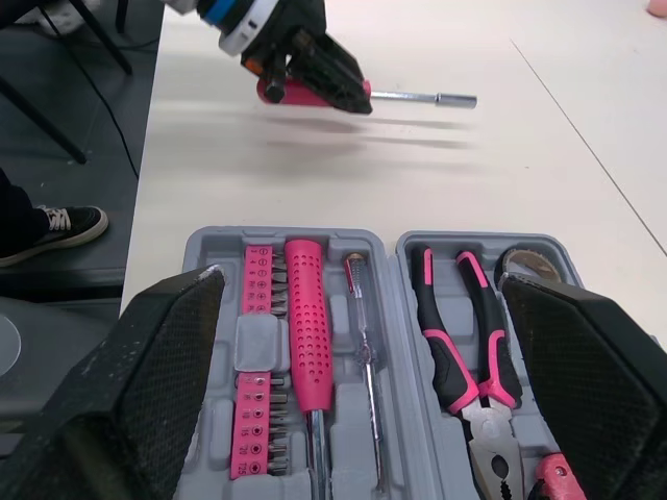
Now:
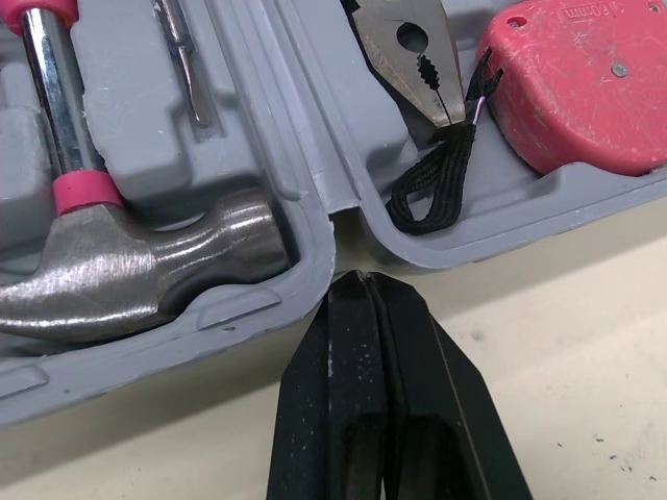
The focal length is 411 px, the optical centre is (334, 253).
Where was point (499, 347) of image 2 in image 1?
out of view
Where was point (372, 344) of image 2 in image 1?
on the gripper
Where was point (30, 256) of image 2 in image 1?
out of view
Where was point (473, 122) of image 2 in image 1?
out of view
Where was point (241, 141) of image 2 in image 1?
out of view
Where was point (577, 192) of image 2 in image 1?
out of view
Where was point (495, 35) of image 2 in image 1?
[548, 475]
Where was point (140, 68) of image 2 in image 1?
[361, 460]
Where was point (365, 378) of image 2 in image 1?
on the gripper
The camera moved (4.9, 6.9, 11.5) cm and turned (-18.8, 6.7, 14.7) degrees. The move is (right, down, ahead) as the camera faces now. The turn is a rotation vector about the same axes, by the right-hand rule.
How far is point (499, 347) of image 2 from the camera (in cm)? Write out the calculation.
Same point in image 1: out of view, so can't triangulate
Depth by eye: about 10.5 cm
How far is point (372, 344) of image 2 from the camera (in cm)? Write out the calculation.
Same point in image 1: it moves with the camera, so can't triangulate
Depth by eye: about 7.0 cm
